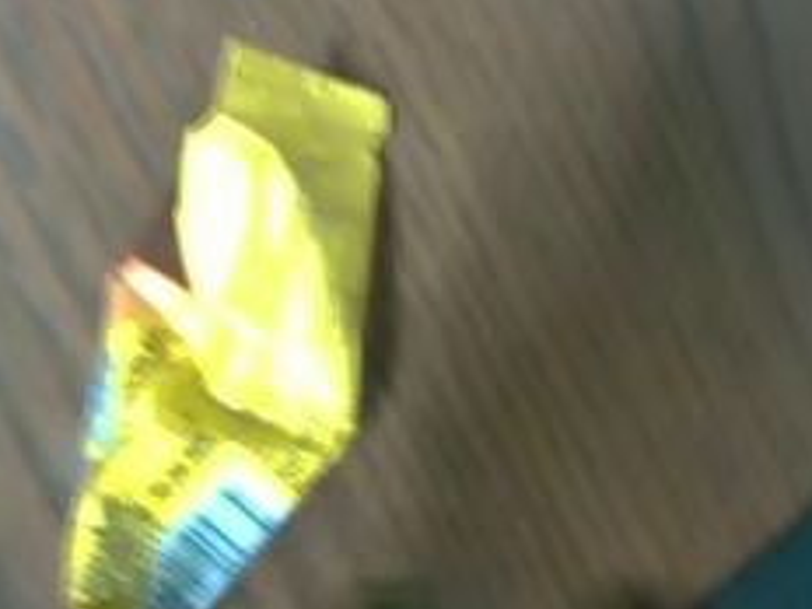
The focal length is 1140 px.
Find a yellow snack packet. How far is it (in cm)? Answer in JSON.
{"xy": [222, 421], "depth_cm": 18.9}
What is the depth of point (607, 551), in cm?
25.3
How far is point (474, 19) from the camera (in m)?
0.24
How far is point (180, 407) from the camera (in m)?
0.19
